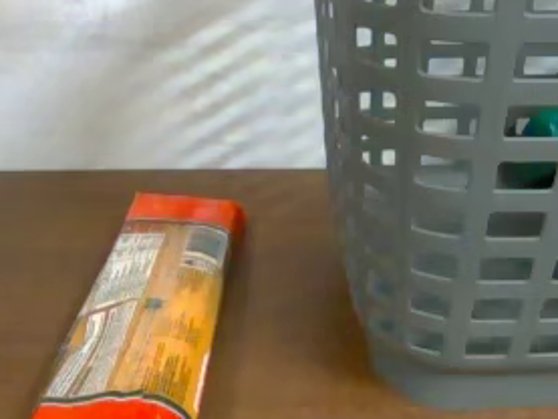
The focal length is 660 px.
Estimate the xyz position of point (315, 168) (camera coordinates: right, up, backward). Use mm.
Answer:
(35, 39, -631)

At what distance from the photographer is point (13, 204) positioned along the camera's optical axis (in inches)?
22.23

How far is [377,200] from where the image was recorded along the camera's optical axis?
0.283m

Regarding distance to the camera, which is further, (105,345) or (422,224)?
(105,345)

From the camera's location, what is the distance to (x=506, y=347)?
12.28 inches

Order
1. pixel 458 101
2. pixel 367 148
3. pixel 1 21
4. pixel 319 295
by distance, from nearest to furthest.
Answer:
pixel 458 101
pixel 367 148
pixel 319 295
pixel 1 21

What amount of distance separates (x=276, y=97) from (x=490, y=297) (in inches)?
14.25

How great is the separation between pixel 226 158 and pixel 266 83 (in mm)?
82

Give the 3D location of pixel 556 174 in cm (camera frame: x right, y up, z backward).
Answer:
(10.5, 1.3, -24.8)

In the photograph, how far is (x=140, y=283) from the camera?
384 millimetres

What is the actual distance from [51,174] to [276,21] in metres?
0.254

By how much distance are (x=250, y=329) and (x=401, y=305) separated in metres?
0.130

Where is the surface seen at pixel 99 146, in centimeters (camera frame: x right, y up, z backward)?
(-16.9, 5.9, -62.3)

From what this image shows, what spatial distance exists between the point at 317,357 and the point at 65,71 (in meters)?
0.366

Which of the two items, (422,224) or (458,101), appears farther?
(422,224)

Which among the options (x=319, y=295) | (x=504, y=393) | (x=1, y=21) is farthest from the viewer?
(x=1, y=21)

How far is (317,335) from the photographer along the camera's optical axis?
399mm

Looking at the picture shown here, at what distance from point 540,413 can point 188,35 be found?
0.414 metres

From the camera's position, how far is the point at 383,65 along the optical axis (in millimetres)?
243

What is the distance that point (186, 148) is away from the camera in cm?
62.5

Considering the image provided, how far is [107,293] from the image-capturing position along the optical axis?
0.382 m

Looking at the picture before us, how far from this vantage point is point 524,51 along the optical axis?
0.227 m

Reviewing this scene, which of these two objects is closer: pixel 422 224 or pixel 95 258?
pixel 422 224
